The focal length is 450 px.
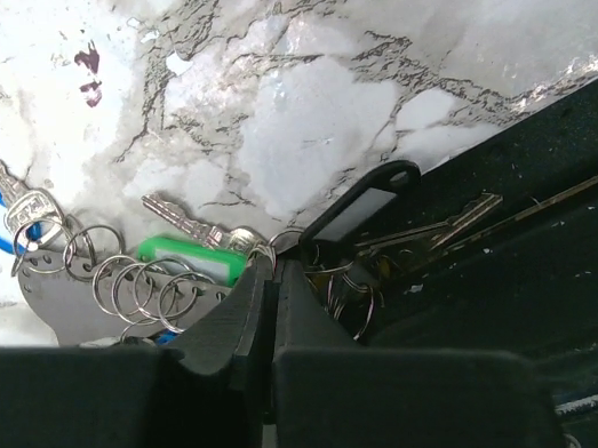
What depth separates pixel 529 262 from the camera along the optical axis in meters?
0.141

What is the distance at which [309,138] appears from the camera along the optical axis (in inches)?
5.63

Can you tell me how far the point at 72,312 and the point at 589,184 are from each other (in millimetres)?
198

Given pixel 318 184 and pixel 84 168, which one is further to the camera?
pixel 84 168

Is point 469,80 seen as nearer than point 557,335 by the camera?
Yes

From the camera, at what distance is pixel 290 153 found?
146mm

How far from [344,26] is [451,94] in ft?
0.119

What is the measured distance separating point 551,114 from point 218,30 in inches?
4.01

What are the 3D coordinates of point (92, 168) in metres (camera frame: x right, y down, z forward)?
(-0.078, -0.021, 0.168)

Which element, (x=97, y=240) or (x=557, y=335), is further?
(x=97, y=240)

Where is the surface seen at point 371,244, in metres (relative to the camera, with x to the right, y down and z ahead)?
(0.025, 0.007, 0.156)

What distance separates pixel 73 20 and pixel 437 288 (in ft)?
0.503

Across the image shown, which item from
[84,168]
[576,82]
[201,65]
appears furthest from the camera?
[84,168]

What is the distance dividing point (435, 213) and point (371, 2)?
2.62 inches

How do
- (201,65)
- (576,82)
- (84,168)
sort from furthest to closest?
(84,168) > (201,65) > (576,82)

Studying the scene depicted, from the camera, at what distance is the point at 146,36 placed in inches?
5.67

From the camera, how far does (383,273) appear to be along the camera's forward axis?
15.9 centimetres

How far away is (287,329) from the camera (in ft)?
0.291

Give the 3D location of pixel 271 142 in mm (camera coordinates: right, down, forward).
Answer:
(-9, -27, 146)

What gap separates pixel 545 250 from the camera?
0.139 metres

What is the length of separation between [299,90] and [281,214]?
4.2cm

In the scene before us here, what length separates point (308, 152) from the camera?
0.145 metres

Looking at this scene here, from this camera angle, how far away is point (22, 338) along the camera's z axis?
214 mm
